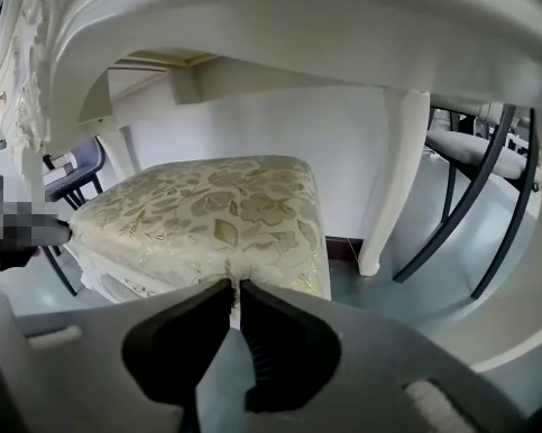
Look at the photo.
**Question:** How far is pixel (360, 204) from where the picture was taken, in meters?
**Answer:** 0.492 m.

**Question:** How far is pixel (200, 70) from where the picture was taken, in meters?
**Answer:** 0.324 m.

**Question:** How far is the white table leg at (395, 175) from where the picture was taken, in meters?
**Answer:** 0.336 m.

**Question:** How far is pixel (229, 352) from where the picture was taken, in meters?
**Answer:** 0.381 m.

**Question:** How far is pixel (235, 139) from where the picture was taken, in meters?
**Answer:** 0.448 m.

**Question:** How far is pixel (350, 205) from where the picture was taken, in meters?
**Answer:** 0.502 m.

